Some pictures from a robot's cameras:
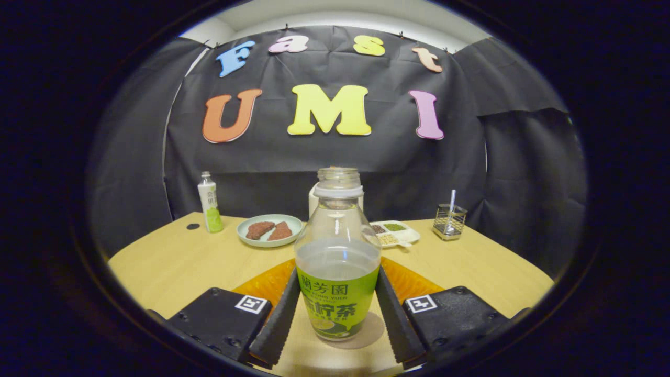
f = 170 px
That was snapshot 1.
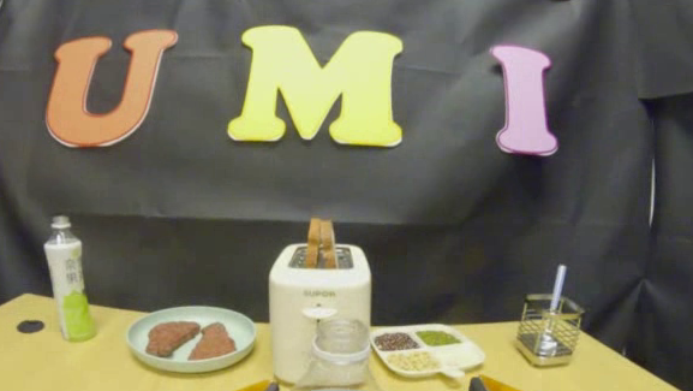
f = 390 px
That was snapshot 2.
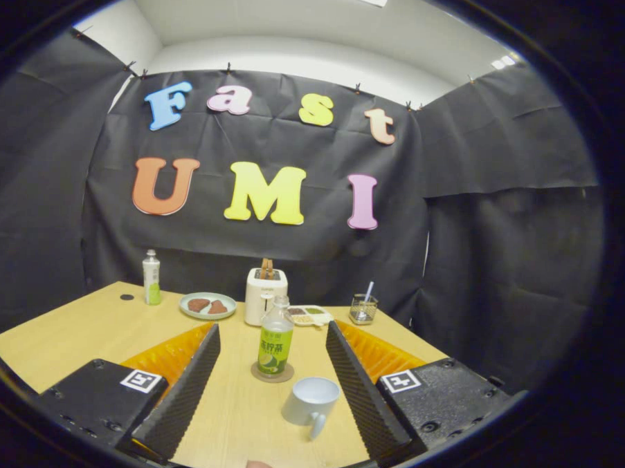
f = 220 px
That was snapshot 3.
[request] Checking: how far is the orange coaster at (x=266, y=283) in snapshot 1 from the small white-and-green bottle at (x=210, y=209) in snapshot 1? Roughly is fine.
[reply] 46 cm
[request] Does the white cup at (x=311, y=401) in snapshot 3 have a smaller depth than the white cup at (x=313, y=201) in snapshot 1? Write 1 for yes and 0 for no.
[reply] 1
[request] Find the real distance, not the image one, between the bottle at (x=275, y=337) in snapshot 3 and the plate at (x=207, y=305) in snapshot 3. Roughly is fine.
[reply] 45 cm
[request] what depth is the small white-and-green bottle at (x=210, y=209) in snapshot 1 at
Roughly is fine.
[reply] 40 cm
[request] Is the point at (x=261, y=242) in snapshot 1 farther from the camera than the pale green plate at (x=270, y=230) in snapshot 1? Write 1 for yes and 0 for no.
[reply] 0
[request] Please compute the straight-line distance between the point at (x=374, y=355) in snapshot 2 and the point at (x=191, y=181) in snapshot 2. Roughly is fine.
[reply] 50 cm
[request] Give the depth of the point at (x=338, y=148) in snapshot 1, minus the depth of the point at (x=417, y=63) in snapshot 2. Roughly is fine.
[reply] -14 cm
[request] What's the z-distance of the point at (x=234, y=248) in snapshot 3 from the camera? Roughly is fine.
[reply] 89 cm
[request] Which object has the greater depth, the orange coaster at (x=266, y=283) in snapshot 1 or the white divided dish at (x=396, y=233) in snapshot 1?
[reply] the white divided dish
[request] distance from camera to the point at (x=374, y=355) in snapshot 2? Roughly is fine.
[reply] 54 cm
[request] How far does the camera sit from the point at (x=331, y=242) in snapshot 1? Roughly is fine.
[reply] 10 cm
